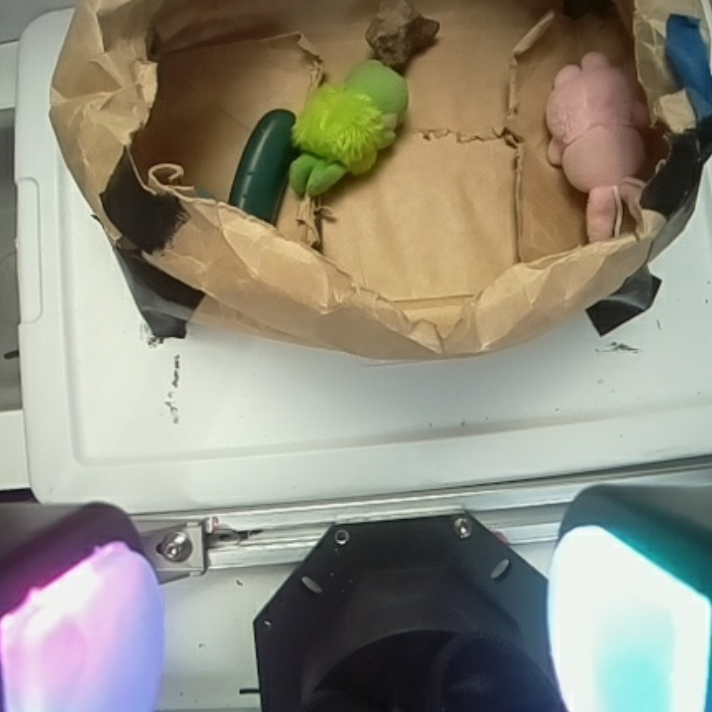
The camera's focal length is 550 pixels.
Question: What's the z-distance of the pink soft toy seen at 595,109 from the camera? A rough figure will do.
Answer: Roughly 27cm.

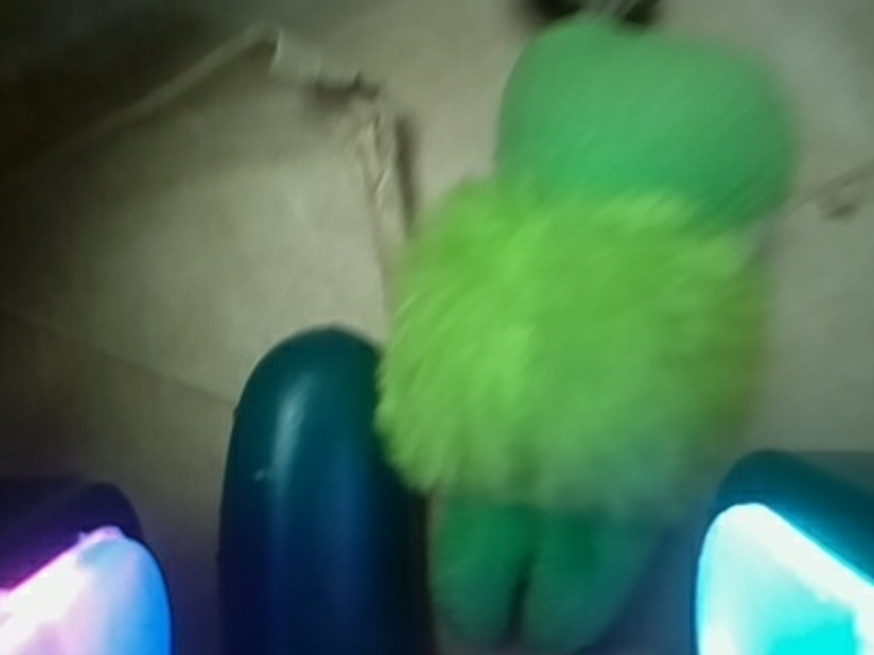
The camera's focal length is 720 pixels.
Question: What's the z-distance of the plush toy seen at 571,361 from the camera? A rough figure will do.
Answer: Roughly 7cm.

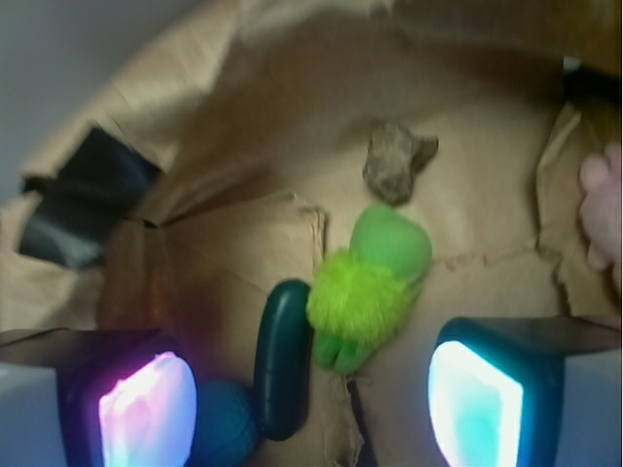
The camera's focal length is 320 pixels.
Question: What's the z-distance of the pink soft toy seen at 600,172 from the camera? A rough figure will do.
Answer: Roughly 14cm.

